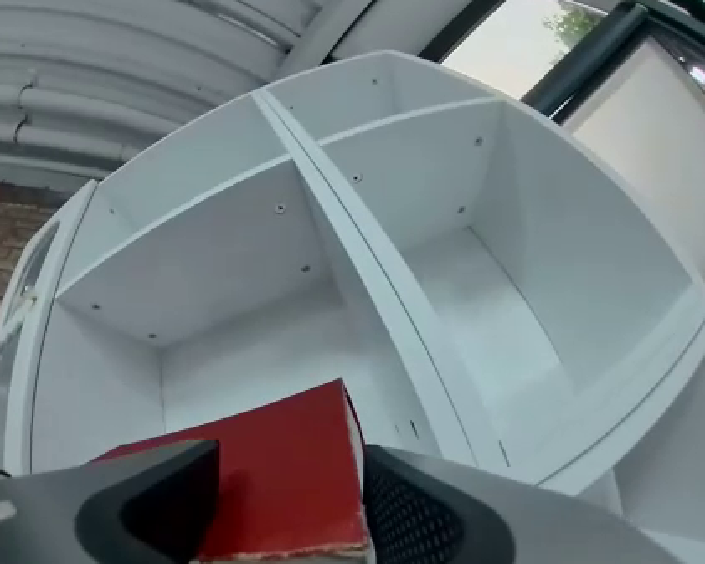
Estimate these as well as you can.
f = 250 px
[request] what's the gap in depth from the surface at column 449, row 472 to the surface at column 349, row 101
[reply] 44.5 cm
[request] what's the gap in depth from the surface at column 446, row 397 to the surface at column 327, row 168
[reply] 11.4 cm
[request] What is the distance between the camera and the surface at column 389, row 203?
[reply] 36.8 cm
[request] Tell me how far it is between the surface at column 483, row 330 and the surface at column 389, row 203.
[reply] 23.6 cm
[request] How much distance separates the camera from the surface at column 514, row 199?
[reply] 35.7 cm
